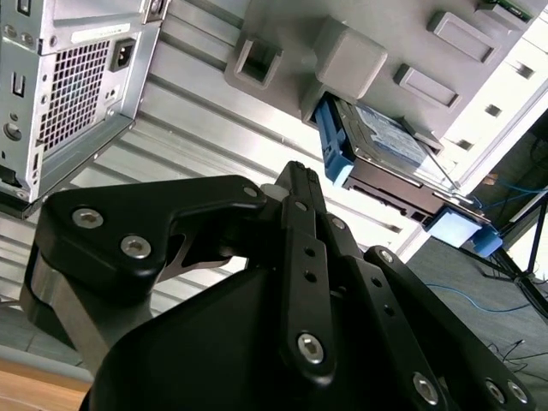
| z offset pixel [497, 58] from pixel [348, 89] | 0.115 m. |
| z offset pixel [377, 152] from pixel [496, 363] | 0.120 m. |
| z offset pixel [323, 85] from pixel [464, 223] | 0.071 m. |
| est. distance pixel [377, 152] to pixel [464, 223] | 0.068 m. |
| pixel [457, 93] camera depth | 0.303 m. |
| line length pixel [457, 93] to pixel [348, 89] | 0.181 m. |
